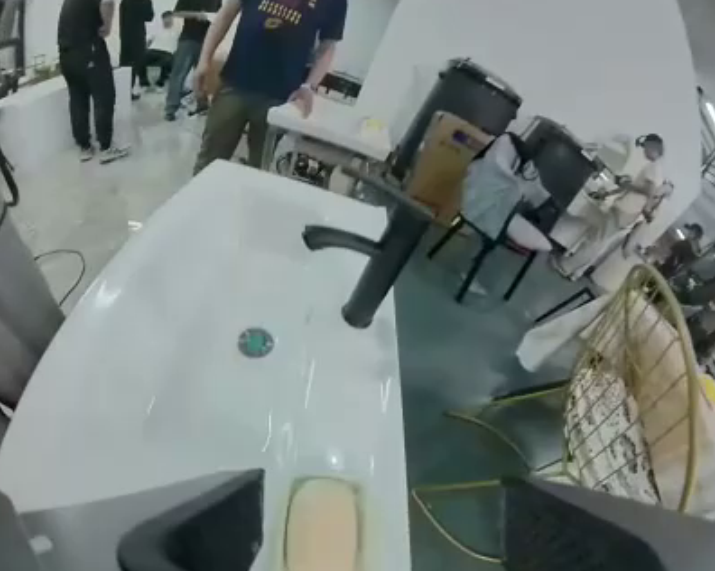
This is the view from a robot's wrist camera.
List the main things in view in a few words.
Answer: Sink, tap, chairs, cardboard box, dark bins, people
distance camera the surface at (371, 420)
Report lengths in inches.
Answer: 10.8 in
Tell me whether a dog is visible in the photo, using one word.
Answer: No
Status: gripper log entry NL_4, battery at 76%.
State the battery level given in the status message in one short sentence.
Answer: The battery is at 76%.
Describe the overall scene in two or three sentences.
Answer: A white basin with a dark tap fills much of the foreground, with a pale, rounded bar resting on its near edge and dark gripper jaws at the bottom of the view. Behind it is a busy indoor room with several people, chairs, a cardboard box and large dark containers. A gold wire chair stands on the right.
